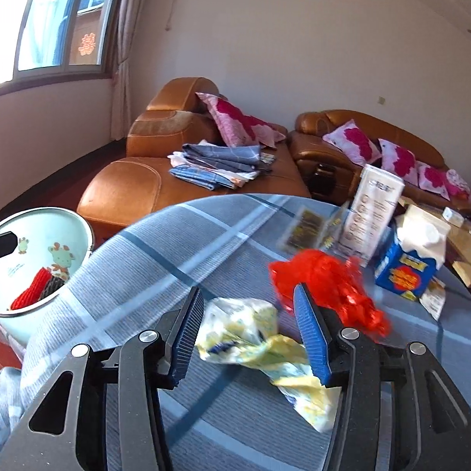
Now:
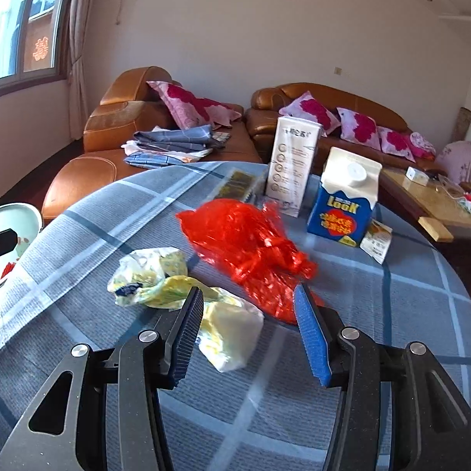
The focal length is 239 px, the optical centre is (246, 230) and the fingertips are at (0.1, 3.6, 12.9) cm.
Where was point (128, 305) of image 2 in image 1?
[218, 362]
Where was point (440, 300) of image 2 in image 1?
out of view
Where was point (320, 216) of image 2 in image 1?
[390, 270]
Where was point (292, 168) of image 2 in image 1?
[371, 220]
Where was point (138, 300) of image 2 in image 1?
[234, 361]
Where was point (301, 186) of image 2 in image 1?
[375, 238]
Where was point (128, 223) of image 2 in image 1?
[200, 258]
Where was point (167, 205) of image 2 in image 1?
[241, 243]
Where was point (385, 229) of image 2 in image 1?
[440, 284]
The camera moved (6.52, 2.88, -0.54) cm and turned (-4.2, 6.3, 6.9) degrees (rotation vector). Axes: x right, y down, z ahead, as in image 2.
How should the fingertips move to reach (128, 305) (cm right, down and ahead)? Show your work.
Same point in image 1: (218, 362)
Lens distortion: too large to triangulate
Estimated depth ≈ 16.3 cm
Right of the camera ≈ -9.1 cm
Down from the camera ≈ 5.8 cm
Offset = (right, down, depth) - fingertips = (-9.1, 5.8, 16.3) - (0.1, 3.6, 12.9) = (-9.2, 2.2, 3.4) cm
Between the fingers? no
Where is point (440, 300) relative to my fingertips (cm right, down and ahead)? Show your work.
Same point in image 1: out of view, so can't triangulate
Estimated depth ≈ 21.2 cm
Right of the camera ≈ 24.0 cm
Down from the camera ≈ 8.6 cm
Offset = (right, down, depth) - fingertips = (24.0, 8.6, 21.2) - (0.1, 3.6, 12.9) = (23.9, 5.0, 8.3) cm
Between the fingers? no
